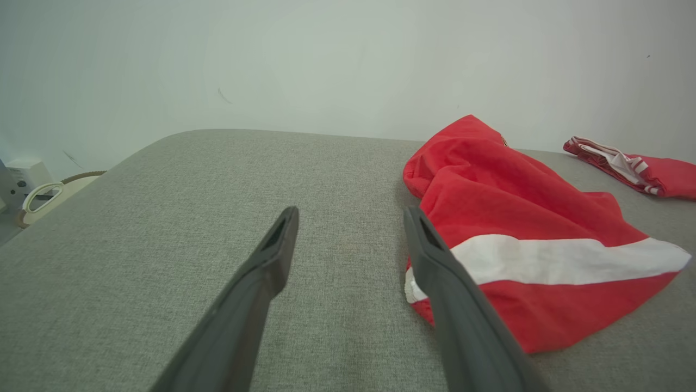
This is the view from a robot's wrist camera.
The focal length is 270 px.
> How far is the surface at <184, 73> from where the picture was taken? Round it.
Around 22 inches
> What's the range from the camera to the red garment near <511, 217>? Round it.
Around 8 inches
> The surface at <623, 116> is how far from the red garment near <511, 217>? Round it.
Around 27 inches
> Which object has the greater depth, the surface at <169, 342> or the surface at <107, 114>?
The surface at <107, 114>
> Distance between the surface at <169, 342> and the surface at <359, 225> please
Round it.
Around 6 inches
> Which has the lower depth value, the surface at <596, 197> or the surface at <488, 22>?
The surface at <596, 197>
> Which has more distance from the camera: the surface at <359, 225> or the surface at <623, 116>?
The surface at <623, 116>
